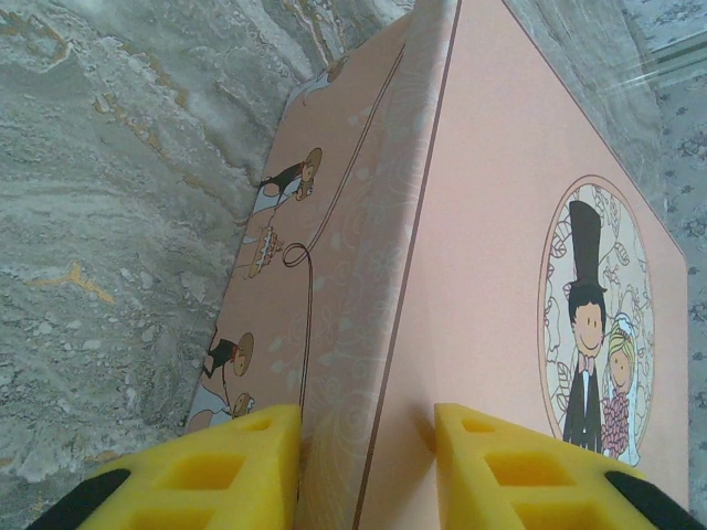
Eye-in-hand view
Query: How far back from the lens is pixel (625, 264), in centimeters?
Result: Pixel (625, 264) sits about 17.4cm away.
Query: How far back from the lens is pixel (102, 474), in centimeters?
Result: Pixel (102, 474) sits about 6.3cm away.
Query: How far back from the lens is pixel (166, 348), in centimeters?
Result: Pixel (166, 348) sits about 13.9cm away.
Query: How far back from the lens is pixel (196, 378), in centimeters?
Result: Pixel (196, 378) sits about 14.5cm away.
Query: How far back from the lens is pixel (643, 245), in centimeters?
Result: Pixel (643, 245) sits about 19.0cm away.
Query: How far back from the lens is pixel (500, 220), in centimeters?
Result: Pixel (500, 220) sits about 11.6cm away.
